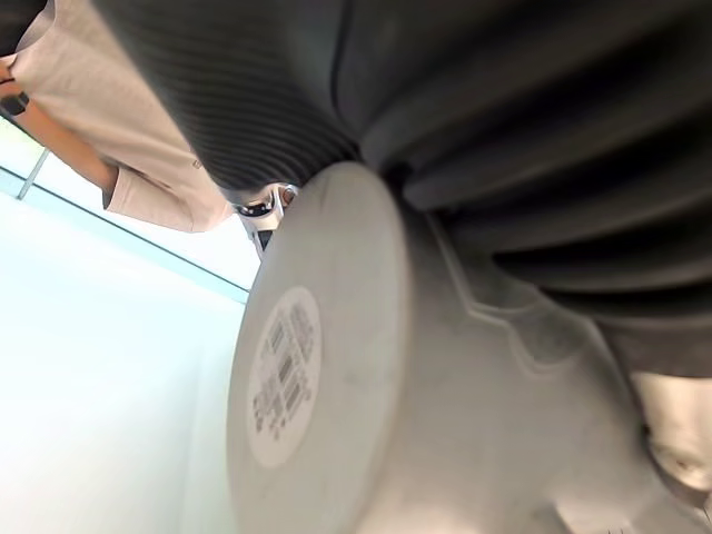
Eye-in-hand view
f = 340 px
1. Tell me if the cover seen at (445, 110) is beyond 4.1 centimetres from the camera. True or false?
True
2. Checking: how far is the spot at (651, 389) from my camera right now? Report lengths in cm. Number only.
6.8
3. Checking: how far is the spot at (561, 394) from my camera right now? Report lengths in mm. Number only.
69
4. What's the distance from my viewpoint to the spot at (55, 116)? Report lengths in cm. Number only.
73.8
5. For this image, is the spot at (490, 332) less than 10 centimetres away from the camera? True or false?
True
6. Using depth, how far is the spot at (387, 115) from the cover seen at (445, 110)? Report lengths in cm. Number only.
1.2
